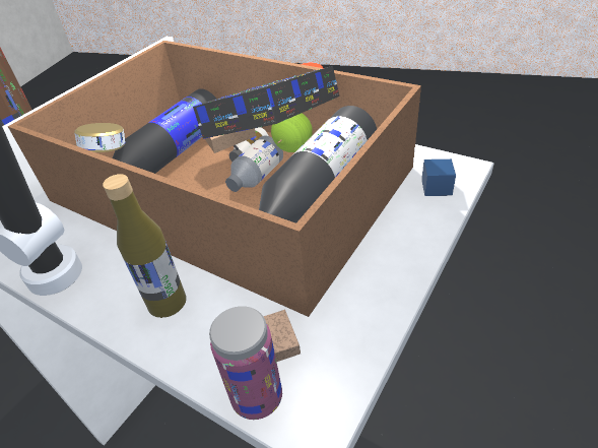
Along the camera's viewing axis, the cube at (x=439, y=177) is thirty-two inches out.
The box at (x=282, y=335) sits twenty-five inches from the camera.
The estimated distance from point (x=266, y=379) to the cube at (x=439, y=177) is nineteen inches.
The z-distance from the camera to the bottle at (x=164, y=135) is thirty-seven inches.
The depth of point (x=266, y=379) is twenty-one inches.
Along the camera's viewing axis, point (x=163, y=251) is twenty-five inches out.
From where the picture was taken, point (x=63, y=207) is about thirty-six inches away.
